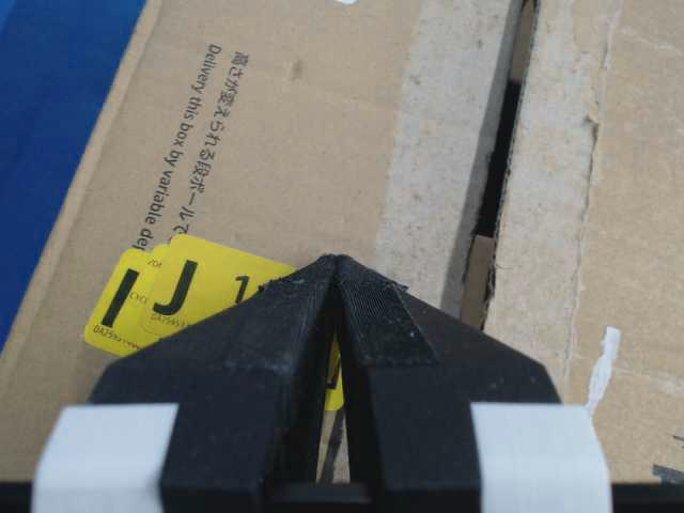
Query: Find a yellow sticker and give the pixel.
Result: (183, 294)
Query: Can you tell if the spot at (573, 141) is more than 0.4m away from the camera? Write 1 for yes and 0 for no.
Result: 0
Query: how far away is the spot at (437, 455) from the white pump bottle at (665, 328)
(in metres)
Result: Not in frame.
Query: How far does the camera sit from the spot at (391, 94)? (in metres)
Result: 0.190m.
